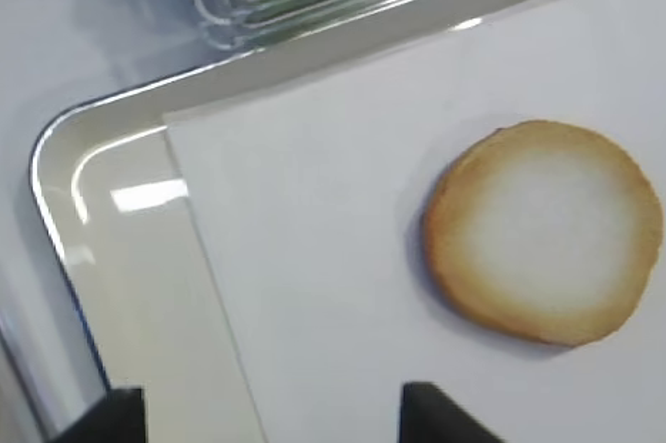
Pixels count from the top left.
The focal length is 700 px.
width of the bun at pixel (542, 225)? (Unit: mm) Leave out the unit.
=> 96
